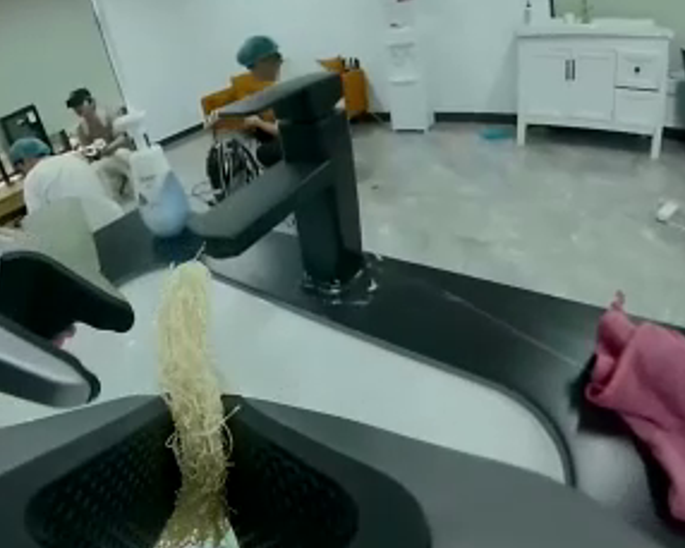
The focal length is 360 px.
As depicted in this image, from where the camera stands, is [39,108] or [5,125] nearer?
[5,125]

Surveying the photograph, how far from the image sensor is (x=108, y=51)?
9.938 ft

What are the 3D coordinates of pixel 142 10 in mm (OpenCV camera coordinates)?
(-2175, -3168, 3148)

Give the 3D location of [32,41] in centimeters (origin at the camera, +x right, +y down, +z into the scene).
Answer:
(-303.2, -240.3, 229.6)

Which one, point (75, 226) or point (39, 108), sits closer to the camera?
point (75, 226)

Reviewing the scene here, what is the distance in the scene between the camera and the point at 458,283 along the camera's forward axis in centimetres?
32.7

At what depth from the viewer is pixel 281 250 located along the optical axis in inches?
15.63

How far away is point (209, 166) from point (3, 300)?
2.376 meters

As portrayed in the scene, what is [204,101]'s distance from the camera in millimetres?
3544

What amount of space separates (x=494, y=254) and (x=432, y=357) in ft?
4.978

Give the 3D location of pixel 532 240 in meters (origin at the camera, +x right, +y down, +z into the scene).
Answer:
(0.874, -0.130, 1.701)

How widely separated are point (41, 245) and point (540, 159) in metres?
2.694

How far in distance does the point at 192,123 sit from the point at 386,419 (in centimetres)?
482.6

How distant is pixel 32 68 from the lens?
7.836ft

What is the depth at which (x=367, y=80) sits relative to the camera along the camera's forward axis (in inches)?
126.28

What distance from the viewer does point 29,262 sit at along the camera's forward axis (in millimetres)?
179

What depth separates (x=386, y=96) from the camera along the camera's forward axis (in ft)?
10.628

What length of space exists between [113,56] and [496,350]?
15.016 ft

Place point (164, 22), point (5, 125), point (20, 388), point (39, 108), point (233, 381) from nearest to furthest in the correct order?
point (20, 388), point (233, 381), point (5, 125), point (39, 108), point (164, 22)

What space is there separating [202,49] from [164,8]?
754 millimetres

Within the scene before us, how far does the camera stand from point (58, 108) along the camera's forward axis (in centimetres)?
276.2

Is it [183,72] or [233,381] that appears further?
[183,72]

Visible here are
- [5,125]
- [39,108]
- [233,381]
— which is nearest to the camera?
[233,381]
